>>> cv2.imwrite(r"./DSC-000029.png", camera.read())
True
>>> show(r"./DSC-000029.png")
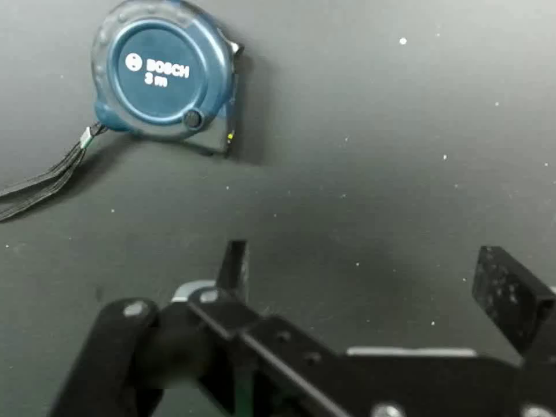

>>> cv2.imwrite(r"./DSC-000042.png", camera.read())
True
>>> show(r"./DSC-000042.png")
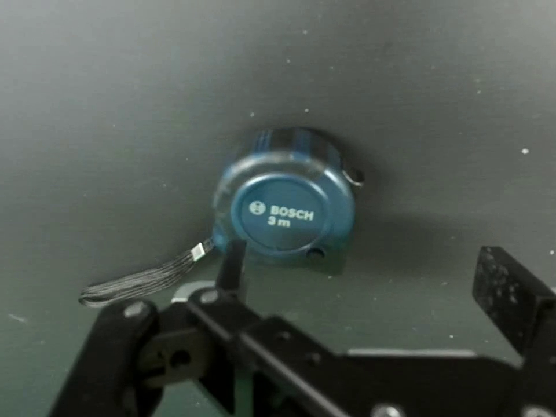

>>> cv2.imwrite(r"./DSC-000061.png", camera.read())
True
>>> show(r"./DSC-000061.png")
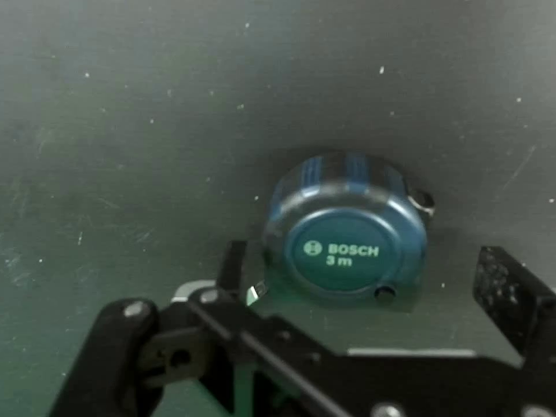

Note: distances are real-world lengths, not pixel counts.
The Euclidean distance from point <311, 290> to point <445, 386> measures 7.7 centimeters.
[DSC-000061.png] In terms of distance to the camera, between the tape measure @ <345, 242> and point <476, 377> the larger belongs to the tape measure @ <345, 242>.
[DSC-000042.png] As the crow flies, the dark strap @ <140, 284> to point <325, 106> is 14.2 centimeters.
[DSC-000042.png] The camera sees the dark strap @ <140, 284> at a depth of 24.1 centimeters.
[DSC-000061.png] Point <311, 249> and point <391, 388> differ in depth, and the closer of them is point <391, 388>.
